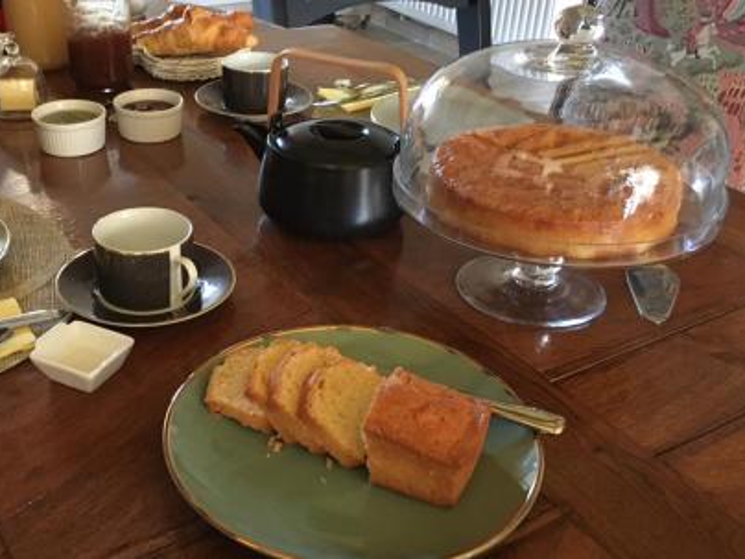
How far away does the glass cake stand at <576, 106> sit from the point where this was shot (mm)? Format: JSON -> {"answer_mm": 1236}
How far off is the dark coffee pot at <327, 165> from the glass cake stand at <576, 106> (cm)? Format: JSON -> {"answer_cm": 26.1}
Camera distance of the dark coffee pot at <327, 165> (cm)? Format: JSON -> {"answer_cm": 116.0}
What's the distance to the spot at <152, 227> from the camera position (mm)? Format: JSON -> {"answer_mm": 1130}
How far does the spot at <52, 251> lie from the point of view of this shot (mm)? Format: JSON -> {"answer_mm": 1176}
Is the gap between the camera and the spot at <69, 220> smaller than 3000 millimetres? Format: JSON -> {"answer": true}
